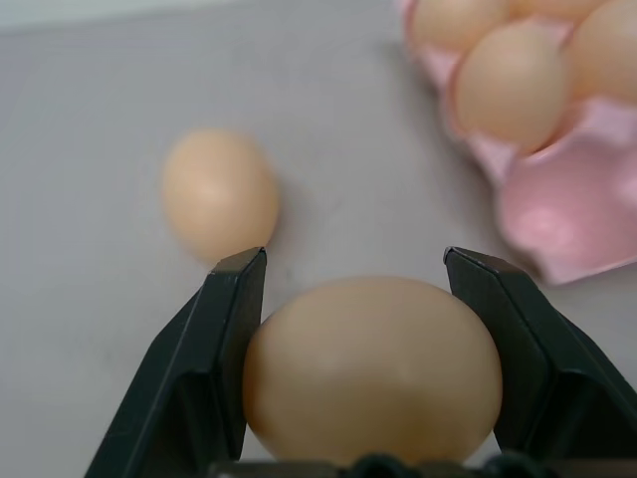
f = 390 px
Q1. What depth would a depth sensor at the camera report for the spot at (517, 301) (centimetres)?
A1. 7.2 cm.

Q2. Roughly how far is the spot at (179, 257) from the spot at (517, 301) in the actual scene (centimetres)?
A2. 11.1 cm.

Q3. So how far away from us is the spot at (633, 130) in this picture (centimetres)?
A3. 12.8 cm.

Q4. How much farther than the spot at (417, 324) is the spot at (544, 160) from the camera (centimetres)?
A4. 6.7 cm.

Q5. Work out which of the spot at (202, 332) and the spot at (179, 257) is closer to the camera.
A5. The spot at (202, 332).

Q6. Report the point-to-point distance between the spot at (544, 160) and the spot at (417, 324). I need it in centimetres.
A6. 10.1 cm.

